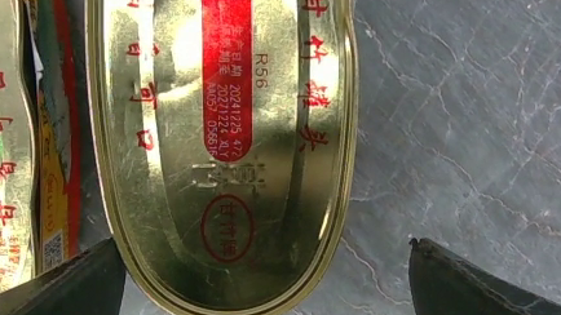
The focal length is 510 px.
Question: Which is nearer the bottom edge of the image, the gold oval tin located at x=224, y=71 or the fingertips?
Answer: The fingertips are closer to the bottom edge than the gold oval tin located at x=224, y=71.

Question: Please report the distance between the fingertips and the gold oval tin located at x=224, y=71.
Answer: Around 54 millimetres, I'd say.

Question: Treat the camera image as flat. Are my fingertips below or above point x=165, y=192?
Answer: In the camera image, the fingertips are below point x=165, y=192.

